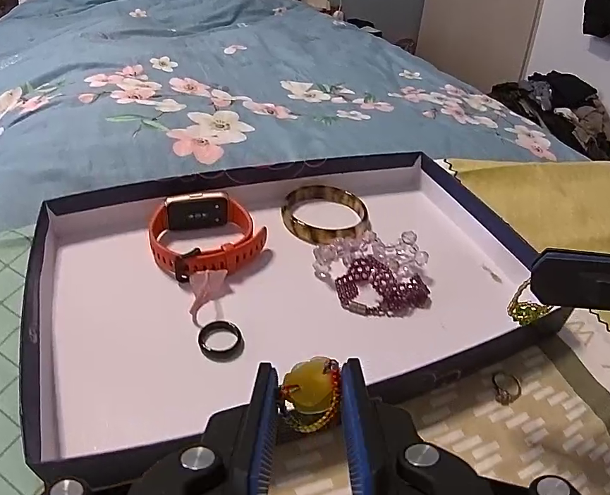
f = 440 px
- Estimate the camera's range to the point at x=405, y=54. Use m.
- approximately 1.167 m
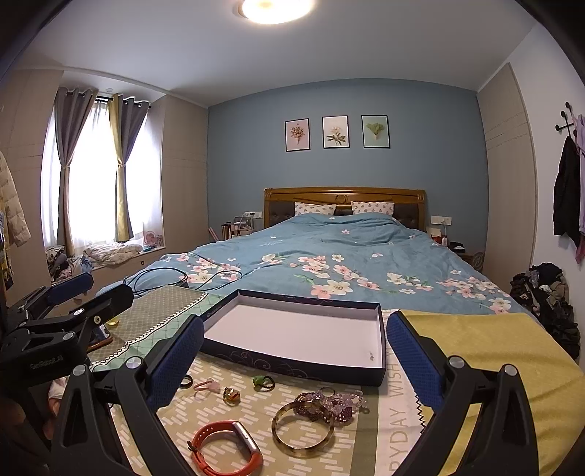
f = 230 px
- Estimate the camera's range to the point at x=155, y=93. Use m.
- approximately 1.811 m
